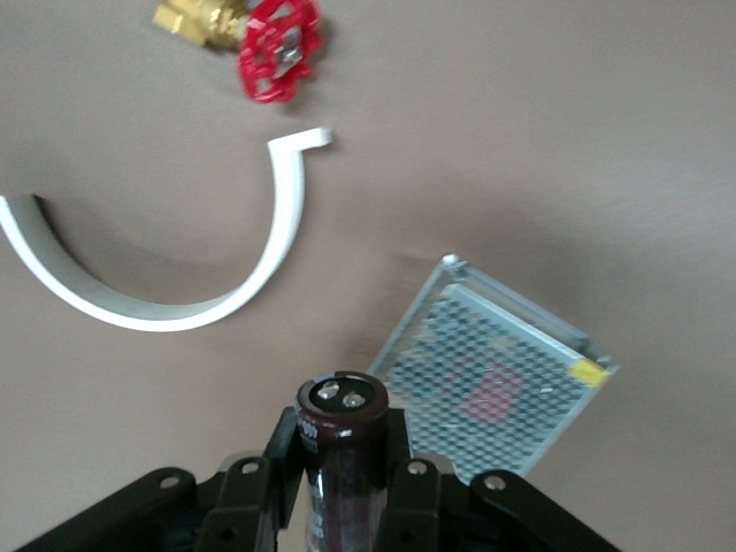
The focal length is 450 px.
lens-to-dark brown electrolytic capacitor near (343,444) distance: 5 inches
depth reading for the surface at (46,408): 12 inches
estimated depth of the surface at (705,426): 11 inches
